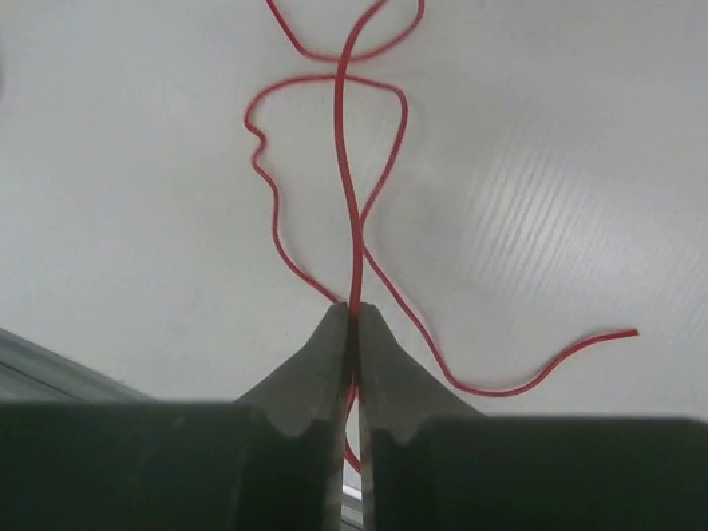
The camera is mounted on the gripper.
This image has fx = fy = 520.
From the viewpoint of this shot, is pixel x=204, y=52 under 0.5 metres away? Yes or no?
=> yes
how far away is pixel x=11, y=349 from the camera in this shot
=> roughly 32.0 centimetres
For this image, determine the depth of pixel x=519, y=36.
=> roughly 24.6 centimetres
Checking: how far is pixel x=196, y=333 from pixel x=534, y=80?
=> roughly 22.4 centimetres
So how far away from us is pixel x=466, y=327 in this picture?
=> roughly 27.6 centimetres
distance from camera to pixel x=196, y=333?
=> roughly 29.8 centimetres
